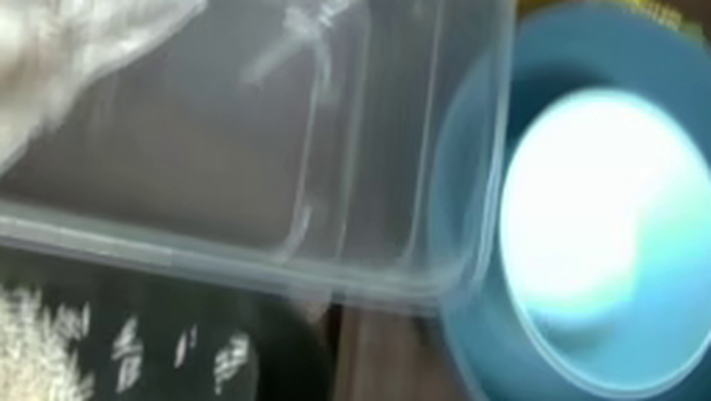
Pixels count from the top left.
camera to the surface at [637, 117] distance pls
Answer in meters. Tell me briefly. The z-distance from the camera to the surface at [637, 117] is 0.379 m.
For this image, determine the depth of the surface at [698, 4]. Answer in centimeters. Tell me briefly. Seen from the camera, the surface at [698, 4] lies at a depth of 47.4 cm.
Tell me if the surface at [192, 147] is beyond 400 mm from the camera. nope
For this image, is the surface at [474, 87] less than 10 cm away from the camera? nope
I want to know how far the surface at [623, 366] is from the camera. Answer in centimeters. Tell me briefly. The surface at [623, 366] has a depth from the camera of 38.5 cm.
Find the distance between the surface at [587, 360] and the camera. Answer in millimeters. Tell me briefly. The depth of the surface at [587, 360] is 392 mm.
